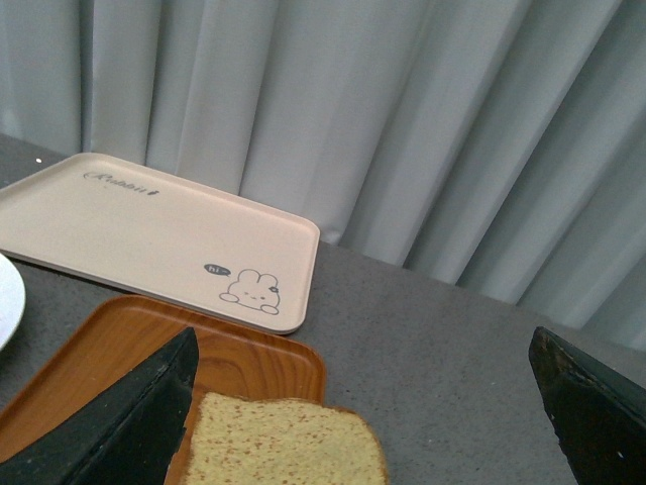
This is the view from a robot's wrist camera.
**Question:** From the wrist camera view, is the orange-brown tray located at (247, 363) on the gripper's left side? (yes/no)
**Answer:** Yes.

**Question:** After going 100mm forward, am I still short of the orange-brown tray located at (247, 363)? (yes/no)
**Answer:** Yes.

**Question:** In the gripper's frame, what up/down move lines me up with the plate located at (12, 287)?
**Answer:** Go 12.7cm down.

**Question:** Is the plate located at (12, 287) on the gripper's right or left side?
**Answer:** Hmm, left.

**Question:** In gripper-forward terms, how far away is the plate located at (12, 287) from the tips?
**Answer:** 19.5cm along the approach axis.

